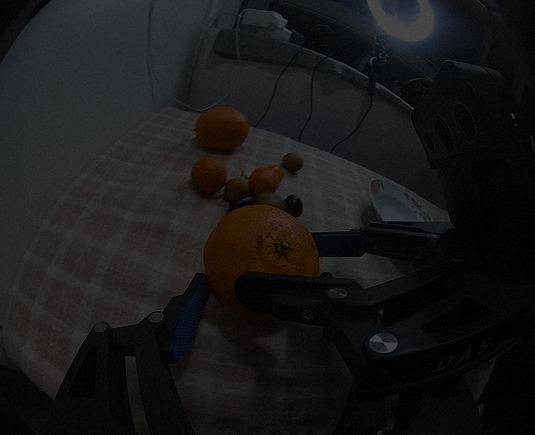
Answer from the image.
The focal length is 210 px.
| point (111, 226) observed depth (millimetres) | 148 |
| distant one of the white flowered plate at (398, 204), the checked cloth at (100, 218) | white flowered plate |
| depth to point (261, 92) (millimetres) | 462 |
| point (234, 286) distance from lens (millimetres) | 94 |
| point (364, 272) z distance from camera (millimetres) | 201 |
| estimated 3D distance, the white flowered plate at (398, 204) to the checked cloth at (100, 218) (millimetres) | 428 |
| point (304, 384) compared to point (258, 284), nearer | point (258, 284) |
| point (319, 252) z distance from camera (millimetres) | 149 |
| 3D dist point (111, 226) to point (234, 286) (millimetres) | 137 |
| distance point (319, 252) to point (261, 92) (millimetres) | 481 |
